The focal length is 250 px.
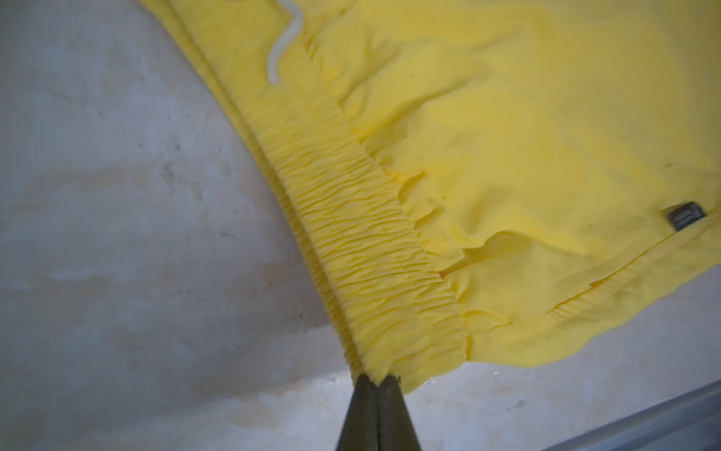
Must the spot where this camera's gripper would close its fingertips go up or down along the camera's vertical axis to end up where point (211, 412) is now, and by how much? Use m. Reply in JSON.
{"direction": "down", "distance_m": 0.036}

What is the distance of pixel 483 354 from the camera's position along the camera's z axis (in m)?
0.150

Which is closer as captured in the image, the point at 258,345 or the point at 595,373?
the point at 258,345

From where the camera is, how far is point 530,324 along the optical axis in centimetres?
15.9

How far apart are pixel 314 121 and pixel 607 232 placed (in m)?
0.211

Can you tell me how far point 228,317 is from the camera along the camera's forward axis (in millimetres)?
132

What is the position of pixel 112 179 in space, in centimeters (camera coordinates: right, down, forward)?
(-12.3, -2.4, 12.3)

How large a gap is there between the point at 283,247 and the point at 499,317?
132mm

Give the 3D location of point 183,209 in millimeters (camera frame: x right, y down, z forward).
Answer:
(-93, -10, 129)

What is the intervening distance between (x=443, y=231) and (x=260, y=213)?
10.1 cm

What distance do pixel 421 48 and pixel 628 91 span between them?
0.169 metres

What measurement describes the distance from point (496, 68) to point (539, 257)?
11.1 cm

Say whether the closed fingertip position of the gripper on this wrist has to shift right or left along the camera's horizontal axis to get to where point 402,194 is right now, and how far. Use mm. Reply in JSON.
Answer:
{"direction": "right", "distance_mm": 20}

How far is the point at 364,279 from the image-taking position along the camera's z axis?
0.341ft

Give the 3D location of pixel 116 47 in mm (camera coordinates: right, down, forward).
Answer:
(-123, -86, 125)

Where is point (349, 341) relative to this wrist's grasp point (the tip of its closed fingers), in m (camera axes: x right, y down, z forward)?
(-0.006, -0.011, 0.000)

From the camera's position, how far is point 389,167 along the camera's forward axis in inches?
5.13

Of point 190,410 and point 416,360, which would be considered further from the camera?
point 190,410

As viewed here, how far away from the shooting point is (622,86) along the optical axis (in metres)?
0.183

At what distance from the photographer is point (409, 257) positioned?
0.112m

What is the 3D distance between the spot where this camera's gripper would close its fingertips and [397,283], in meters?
0.034

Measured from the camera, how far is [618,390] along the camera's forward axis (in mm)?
193

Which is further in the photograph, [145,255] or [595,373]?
[595,373]

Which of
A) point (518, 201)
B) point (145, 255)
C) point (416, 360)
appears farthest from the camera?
point (518, 201)

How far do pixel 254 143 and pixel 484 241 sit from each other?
0.138 metres

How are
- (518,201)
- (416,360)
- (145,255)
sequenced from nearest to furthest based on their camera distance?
(416,360)
(145,255)
(518,201)

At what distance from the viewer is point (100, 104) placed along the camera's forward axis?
0.402ft
